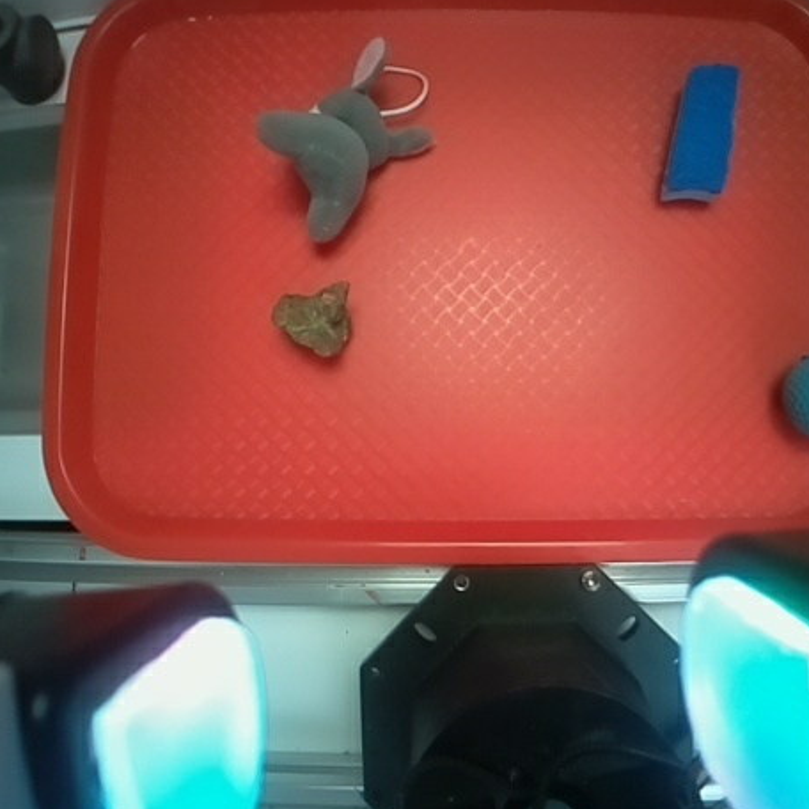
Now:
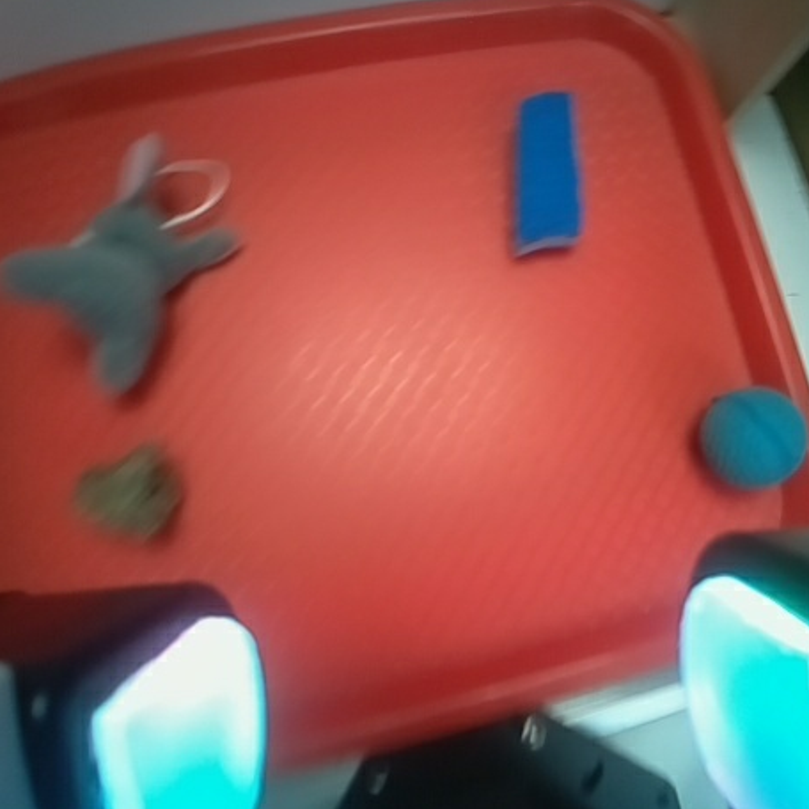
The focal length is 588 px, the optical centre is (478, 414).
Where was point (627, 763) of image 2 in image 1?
[655, 626]
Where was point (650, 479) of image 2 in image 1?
[731, 412]
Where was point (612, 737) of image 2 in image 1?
[648, 604]
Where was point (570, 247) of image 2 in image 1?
[708, 203]
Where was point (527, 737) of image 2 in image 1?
[586, 580]
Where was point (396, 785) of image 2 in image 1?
[473, 594]
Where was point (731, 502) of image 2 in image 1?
[796, 449]
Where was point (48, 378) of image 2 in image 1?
[263, 220]
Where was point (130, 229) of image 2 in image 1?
[357, 111]
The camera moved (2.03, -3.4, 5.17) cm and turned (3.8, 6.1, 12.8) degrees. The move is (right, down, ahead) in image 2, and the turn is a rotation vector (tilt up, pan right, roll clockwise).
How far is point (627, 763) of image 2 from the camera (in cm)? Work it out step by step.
In image 1: (655, 626)
Lens distortion: too large to triangulate
Depth by eye ≈ 22.0 cm
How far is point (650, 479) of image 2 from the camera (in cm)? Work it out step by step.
In image 1: (731, 412)
Lens distortion: small
Without the rotation = (731, 412) rotated by (-3.8, -6.1, -12.8) degrees = (658, 403)
Shift in y = 403 - 479 = -76 px
Pixels from centre = 403 - 414 = -11 px
Depth = (focal length · move down - pixels from centre · move ahead) / shift = (588 · (-3.4) - (-11) · 5.17) / (-76) = (-1999.2 - (-56.87)) / (-76) = -1942.33 / (-76) = 25.6 cm
